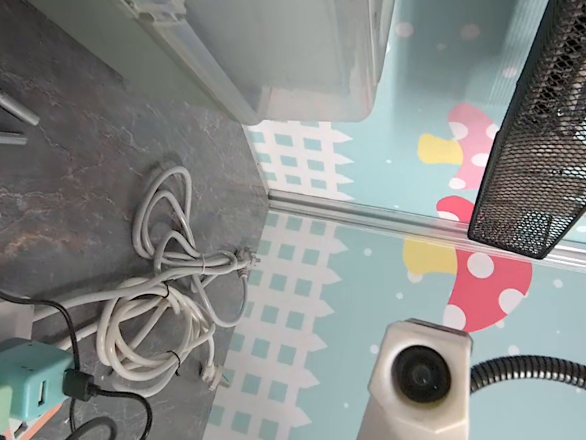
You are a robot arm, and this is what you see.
[request] Range to pixel (368, 249) (cm)? Roughly is fine.
[reply] 90
[request] Range to pixel (24, 121) (cm)? Roughly is fine.
[reply] 29
[request] Range to pixel (17, 164) (cm)? Roughly is fine.
[reply] 31
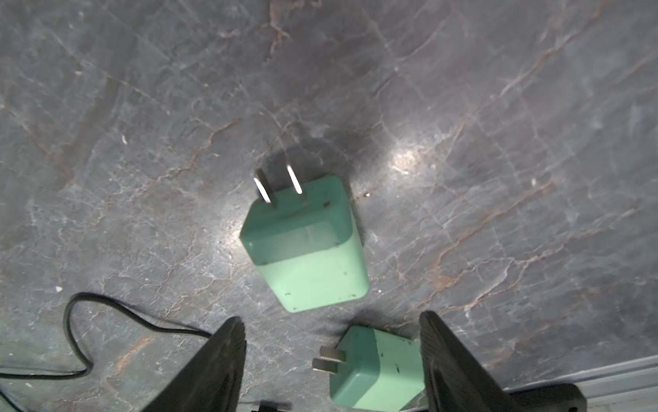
[request] Range to pixel (434, 241) (cm)? Roughly is fine.
[reply] 13
[request] Range to pixel (197, 230) (cm)? Roughly is fine.
[reply] 13
[request] Range to pixel (189, 82) (cm)? Roughly is fine.
[reply] 9
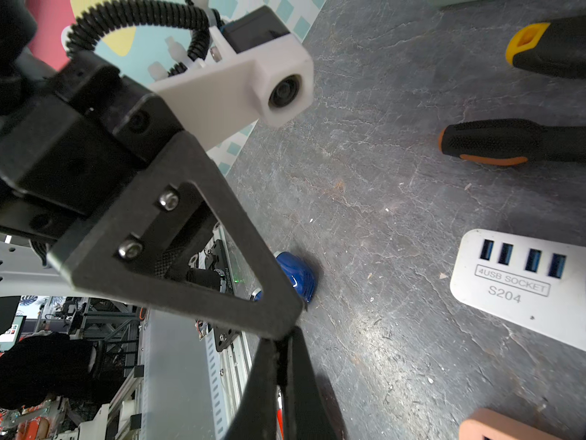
[request] Range to pixel (117, 223) (cm)? Roughly is fine.
[reply] 8
[request] Range to pixel (482, 78) (cm)? Roughly is fine.
[reply] 22
[request] Range to pixel (347, 190) (cm)? Roughly is fine.
[reply] 31
